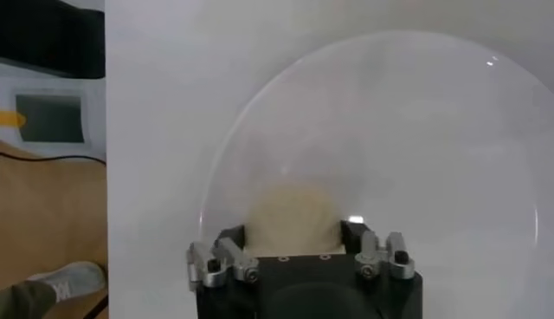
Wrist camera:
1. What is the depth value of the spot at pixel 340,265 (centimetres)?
15.3
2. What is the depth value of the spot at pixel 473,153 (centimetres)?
23.3
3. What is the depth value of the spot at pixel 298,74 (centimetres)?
21.6
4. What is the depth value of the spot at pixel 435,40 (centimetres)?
21.8
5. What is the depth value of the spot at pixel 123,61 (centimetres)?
23.3
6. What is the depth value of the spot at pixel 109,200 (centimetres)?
23.6
